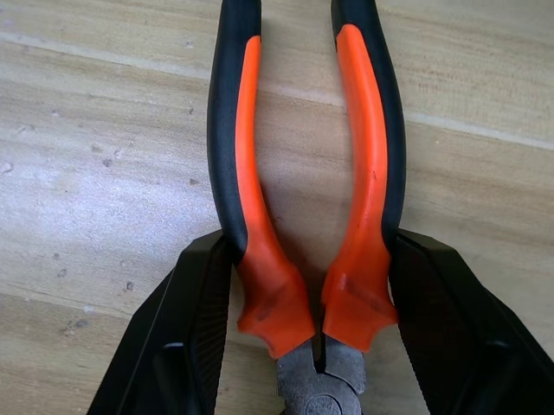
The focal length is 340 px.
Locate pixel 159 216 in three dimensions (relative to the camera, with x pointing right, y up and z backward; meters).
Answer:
(-0.036, -0.004, -0.107)

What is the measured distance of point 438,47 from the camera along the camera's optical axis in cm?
12.0

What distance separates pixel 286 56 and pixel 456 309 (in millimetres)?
92

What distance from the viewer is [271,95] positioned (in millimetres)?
113

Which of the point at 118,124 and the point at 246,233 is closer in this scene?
the point at 246,233

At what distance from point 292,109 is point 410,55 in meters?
0.05

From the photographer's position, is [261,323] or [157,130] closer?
[261,323]

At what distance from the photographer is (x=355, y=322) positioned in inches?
3.38

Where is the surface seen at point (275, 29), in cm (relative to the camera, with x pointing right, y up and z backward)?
(0.1, 6.0, -11.6)

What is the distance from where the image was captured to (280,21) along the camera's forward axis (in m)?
0.12

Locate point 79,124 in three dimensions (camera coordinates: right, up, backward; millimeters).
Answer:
(-64, 26, -111)

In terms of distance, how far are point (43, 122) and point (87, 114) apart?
0.01 metres

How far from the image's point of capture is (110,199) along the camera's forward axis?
107 mm

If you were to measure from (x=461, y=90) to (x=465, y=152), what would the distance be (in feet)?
0.07

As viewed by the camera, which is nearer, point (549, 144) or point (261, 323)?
point (261, 323)

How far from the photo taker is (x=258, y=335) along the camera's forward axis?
0.09 m

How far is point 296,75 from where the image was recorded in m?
0.12

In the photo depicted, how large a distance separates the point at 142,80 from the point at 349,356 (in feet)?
0.35

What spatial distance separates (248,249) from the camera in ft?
0.28

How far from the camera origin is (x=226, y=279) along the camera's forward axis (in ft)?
0.29

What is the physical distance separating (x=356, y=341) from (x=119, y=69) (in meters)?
0.11
